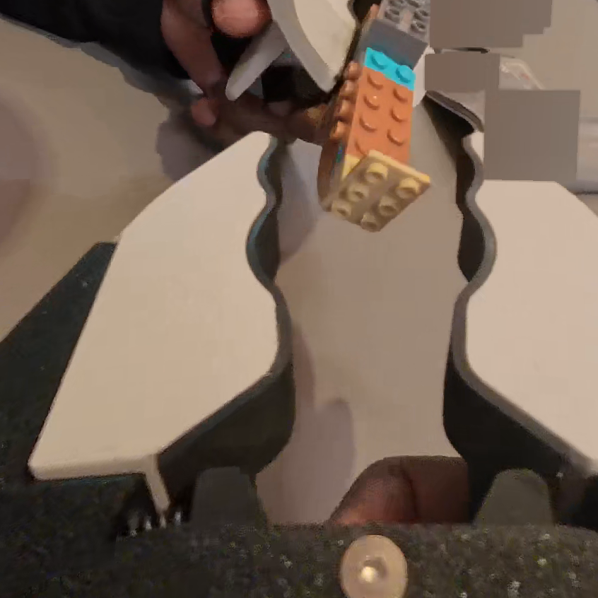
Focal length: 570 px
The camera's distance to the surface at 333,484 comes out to 22.5 cm.
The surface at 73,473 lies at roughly 7.0 cm from the camera.
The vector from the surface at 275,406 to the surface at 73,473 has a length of 2.3 cm.
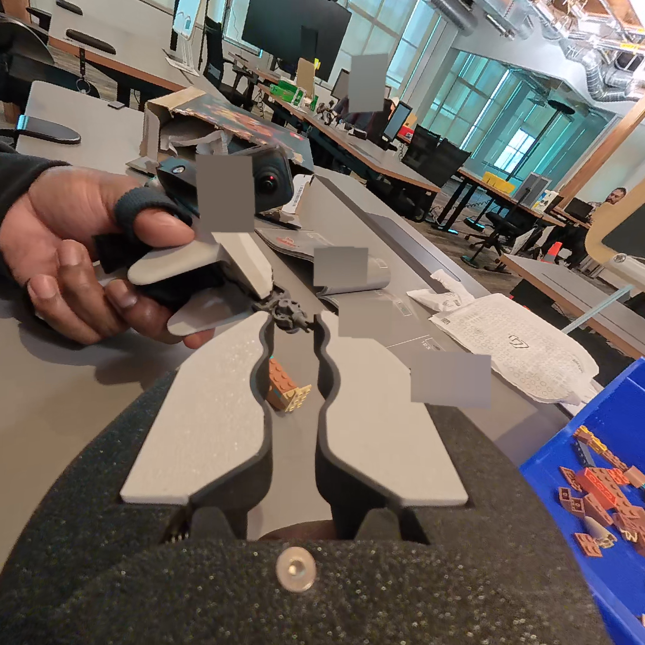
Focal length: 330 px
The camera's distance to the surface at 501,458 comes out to 7.4 cm.
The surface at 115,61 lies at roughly 141.9 cm from the camera.
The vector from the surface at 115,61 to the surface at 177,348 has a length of 180.6 cm.
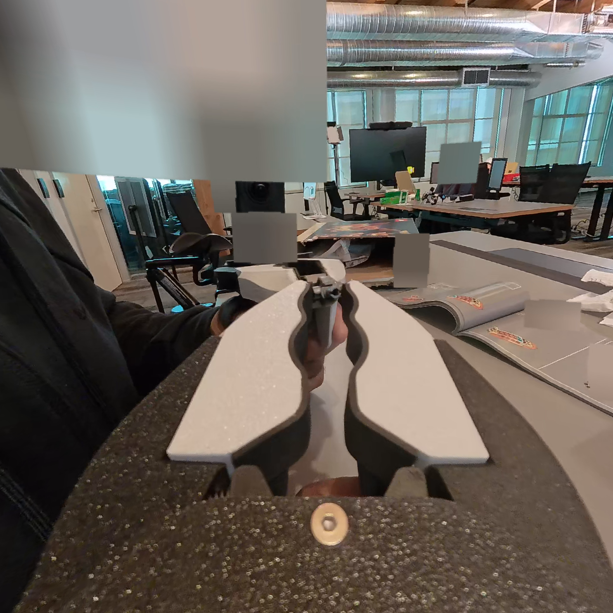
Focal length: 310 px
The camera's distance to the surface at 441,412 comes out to 7.0 cm.
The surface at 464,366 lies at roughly 8.3 cm from the camera.
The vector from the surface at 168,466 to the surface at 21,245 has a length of 22.2 cm.
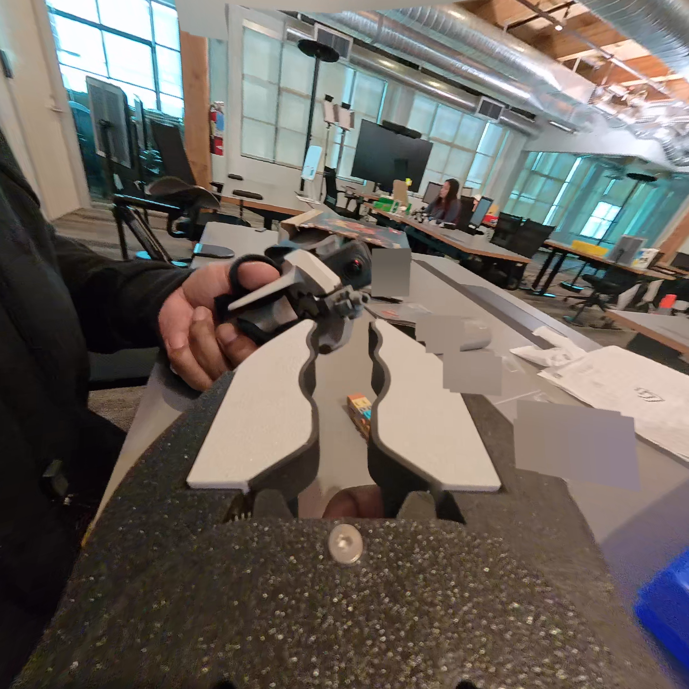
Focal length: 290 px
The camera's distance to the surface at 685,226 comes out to 457.6 cm.
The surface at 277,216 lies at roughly 186.8 cm from the camera.
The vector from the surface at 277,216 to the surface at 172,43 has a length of 463.0 cm.
